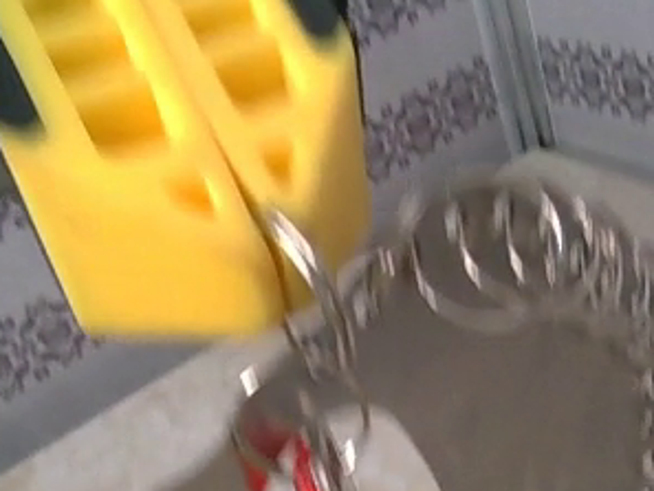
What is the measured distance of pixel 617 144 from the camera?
881 mm

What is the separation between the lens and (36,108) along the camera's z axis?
11.8cm

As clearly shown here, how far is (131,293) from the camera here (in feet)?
0.40

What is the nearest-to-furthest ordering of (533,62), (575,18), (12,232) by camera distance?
(12,232)
(575,18)
(533,62)

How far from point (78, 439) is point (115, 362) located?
9.3cm

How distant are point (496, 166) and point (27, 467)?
1.920 ft

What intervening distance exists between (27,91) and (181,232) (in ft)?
0.10

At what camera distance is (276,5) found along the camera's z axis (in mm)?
131

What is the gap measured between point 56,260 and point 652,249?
2.200 ft

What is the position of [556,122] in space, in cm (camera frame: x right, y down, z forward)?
(25.2, -13.4, 95.7)

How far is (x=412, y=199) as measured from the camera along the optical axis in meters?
0.96

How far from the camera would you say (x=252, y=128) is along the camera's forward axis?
0.390ft

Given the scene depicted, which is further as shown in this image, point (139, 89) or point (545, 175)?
point (545, 175)

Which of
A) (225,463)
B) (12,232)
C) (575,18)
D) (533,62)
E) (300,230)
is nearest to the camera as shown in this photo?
(300,230)

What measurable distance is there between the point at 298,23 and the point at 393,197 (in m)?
0.82

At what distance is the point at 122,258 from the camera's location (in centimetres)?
11.7

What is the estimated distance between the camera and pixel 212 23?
0.13 metres

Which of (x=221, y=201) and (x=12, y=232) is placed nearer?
(x=221, y=201)

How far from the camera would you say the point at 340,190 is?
123 millimetres

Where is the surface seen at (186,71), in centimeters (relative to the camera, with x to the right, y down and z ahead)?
(-1.9, -2.3, 12.3)

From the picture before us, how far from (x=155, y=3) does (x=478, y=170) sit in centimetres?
88.1

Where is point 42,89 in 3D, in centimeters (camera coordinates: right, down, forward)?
(-3.7, -2.0, 12.0)

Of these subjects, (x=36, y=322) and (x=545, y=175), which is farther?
(x=545, y=175)
